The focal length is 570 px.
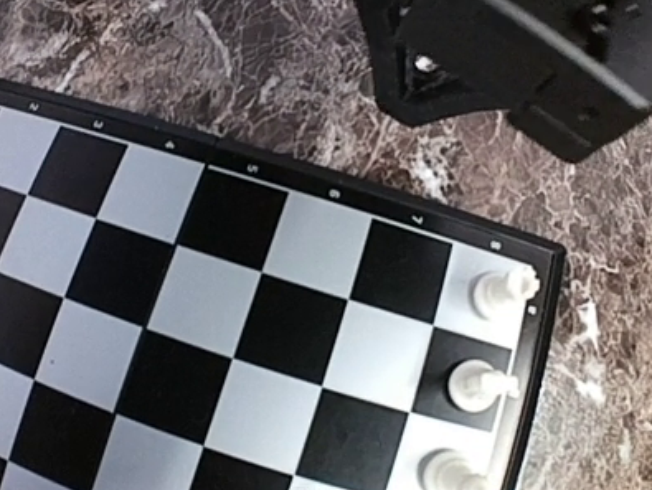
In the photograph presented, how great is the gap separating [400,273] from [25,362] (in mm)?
138

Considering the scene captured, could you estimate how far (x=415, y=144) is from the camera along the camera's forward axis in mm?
234

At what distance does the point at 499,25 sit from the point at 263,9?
0.19m

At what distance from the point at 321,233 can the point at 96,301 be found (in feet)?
0.27

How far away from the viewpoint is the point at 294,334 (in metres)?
0.19

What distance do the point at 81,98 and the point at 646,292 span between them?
256 mm

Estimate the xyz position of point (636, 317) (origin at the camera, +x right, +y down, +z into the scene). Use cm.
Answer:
(13.6, 3.2, 22.2)

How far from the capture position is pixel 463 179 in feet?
0.76

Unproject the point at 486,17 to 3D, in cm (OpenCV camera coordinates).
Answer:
(2.6, -3.7, 8.5)

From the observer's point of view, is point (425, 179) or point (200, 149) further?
point (425, 179)

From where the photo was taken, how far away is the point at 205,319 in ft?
0.62

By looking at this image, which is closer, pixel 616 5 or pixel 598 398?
pixel 616 5

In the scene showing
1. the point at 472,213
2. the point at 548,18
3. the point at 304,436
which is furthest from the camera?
the point at 472,213

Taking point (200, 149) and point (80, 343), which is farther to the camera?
point (200, 149)

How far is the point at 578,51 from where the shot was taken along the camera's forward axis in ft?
0.28

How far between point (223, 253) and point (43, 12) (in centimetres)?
16.2

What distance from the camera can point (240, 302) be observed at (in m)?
0.19

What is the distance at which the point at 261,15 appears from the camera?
0.25 metres

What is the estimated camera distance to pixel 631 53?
9.0cm

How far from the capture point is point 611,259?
0.23 metres

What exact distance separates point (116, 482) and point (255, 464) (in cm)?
4.8

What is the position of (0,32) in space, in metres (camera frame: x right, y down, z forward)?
(-0.159, -0.106, 0.234)

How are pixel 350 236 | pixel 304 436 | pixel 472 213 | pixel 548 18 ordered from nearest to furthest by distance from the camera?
pixel 548 18 → pixel 304 436 → pixel 350 236 → pixel 472 213
